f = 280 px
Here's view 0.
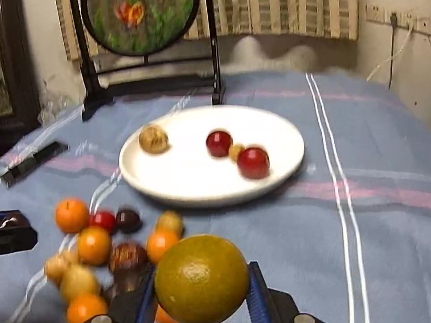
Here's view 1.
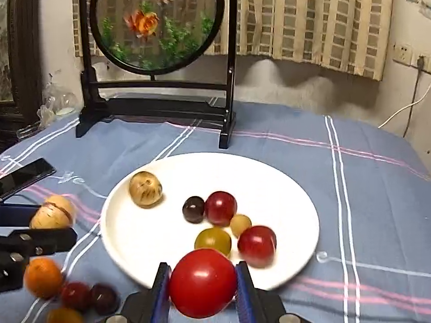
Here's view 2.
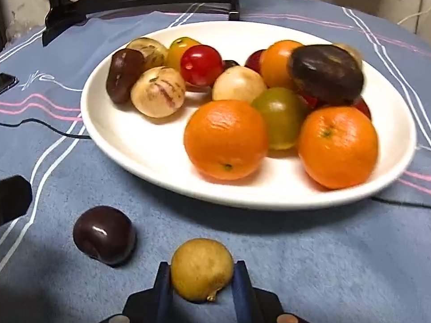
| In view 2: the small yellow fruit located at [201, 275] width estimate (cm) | 2.6 |
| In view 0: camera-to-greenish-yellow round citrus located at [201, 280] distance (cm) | 9.5 |
